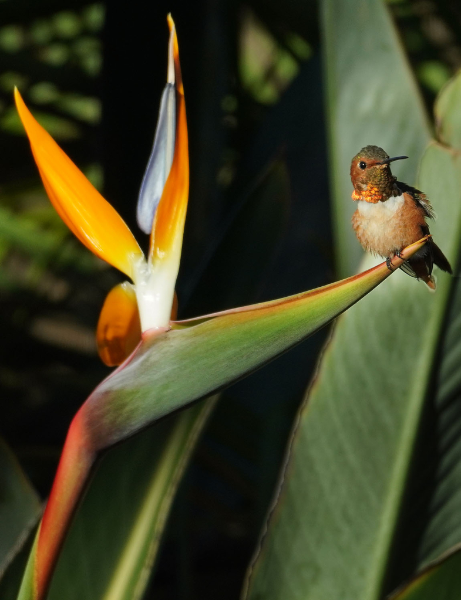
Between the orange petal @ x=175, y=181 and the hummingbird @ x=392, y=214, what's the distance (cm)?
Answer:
9.7
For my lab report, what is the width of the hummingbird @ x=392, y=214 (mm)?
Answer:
34
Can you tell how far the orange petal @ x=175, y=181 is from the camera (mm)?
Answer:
410
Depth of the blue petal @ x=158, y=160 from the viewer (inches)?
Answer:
17.4
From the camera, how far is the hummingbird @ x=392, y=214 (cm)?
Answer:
40.2
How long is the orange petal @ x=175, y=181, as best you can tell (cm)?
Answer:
10.7
